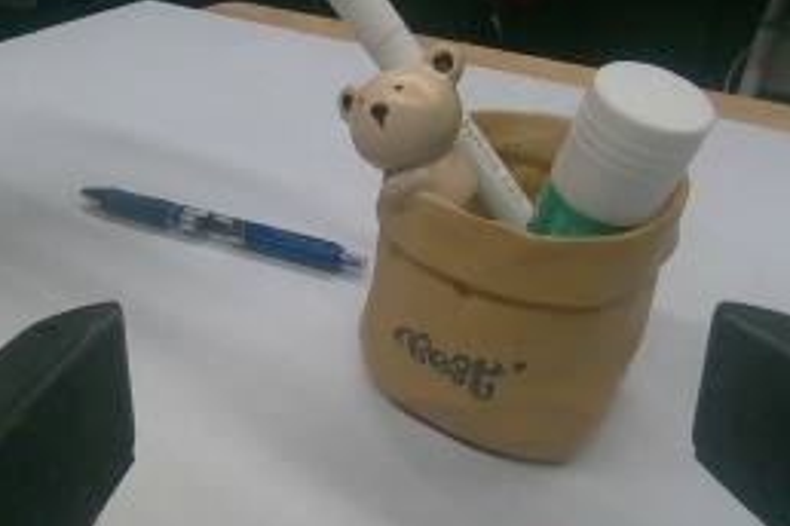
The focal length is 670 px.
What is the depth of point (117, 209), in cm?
30.6
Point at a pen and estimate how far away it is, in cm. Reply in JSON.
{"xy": [267, 240], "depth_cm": 27.7}
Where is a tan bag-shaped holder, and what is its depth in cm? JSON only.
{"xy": [506, 310], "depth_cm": 16.0}
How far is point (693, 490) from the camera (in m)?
0.18
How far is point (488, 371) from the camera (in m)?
0.17
